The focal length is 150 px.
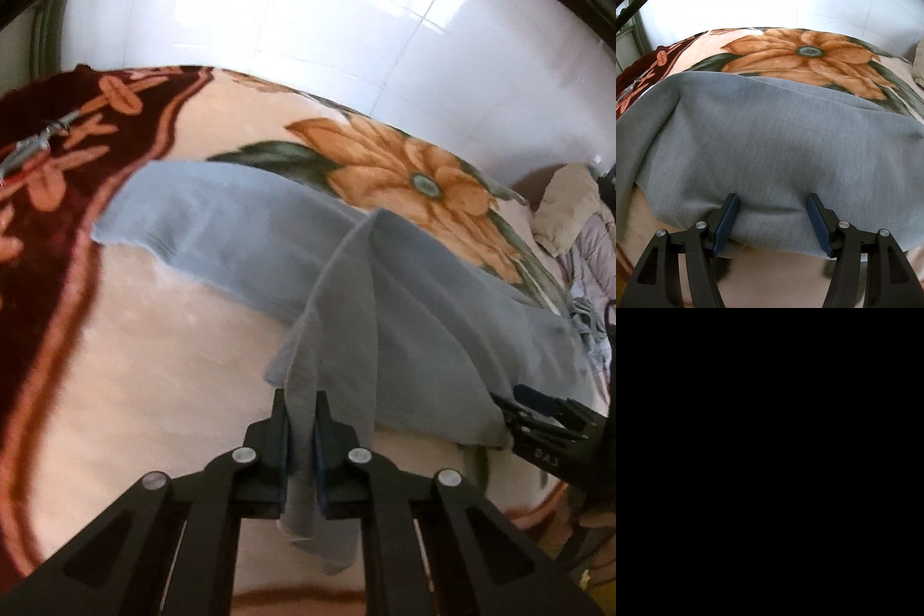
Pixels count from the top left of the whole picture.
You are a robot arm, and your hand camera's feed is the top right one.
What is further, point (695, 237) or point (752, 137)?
point (752, 137)

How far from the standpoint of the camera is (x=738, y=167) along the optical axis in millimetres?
122

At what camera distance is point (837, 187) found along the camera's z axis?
0.112 metres

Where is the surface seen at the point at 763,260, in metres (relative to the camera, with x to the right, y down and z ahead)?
(-0.006, 0.089, 0.099)

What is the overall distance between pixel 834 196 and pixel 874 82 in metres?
0.278

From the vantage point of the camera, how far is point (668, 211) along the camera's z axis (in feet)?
0.333

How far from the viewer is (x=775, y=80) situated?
0.611ft

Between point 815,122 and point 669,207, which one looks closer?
point 669,207

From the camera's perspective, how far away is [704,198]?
11.1 cm

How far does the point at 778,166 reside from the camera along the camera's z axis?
121 mm

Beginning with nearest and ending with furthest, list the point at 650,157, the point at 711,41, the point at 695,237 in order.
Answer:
the point at 695,237 → the point at 650,157 → the point at 711,41

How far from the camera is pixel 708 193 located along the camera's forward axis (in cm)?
11.3

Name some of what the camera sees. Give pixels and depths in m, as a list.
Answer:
- pants [773,142]: 0.129 m
- orange flower [804,54]: 0.306 m
- blanket [778,275]: 0.091 m

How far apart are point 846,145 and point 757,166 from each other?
0.285 feet

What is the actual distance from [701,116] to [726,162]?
67mm

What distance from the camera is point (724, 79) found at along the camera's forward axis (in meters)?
0.159

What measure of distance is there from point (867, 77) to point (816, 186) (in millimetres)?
333

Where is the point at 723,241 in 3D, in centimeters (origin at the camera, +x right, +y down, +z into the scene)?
(-2.7, 5.0, 7.0)
